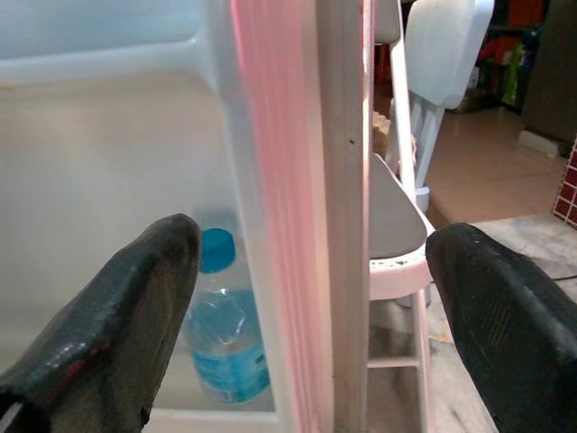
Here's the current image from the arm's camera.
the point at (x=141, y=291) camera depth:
0.065 m
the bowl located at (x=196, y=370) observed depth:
not in the image
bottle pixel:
(x=221, y=335)
